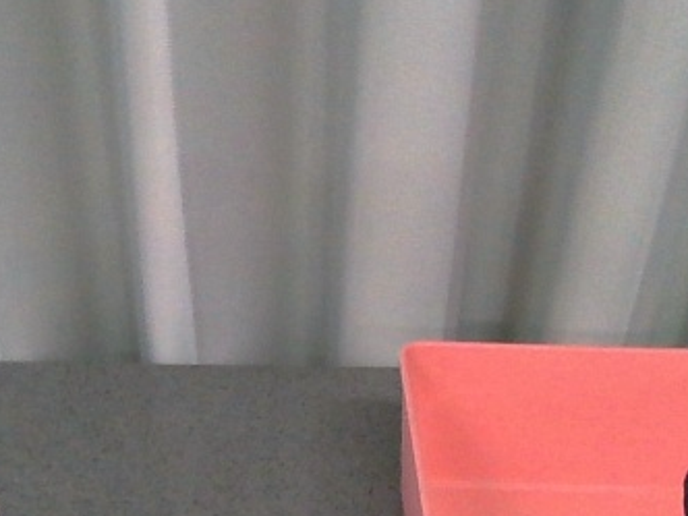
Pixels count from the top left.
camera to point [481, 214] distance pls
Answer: 25.4 inches
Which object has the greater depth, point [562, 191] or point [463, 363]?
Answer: Point [562, 191]
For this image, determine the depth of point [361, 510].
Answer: 20.5 inches
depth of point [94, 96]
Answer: 23.9 inches
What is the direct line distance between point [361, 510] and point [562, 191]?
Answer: 11.2 inches
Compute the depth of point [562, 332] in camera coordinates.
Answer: 26.6 inches
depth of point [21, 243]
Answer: 24.6 inches
